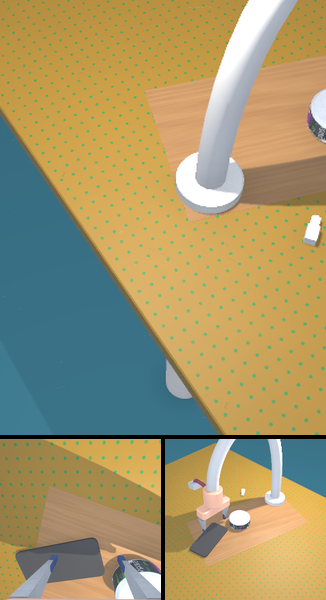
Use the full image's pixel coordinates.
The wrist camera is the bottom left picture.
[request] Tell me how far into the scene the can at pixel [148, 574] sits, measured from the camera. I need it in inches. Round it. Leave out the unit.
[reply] 5
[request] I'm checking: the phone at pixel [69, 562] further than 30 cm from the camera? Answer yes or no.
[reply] No
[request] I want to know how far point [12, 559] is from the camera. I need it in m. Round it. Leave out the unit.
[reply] 0.19
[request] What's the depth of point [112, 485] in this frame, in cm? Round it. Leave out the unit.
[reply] 13
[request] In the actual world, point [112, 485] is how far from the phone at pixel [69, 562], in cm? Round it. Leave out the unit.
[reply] 15
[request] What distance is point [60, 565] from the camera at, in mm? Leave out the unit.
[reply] 169
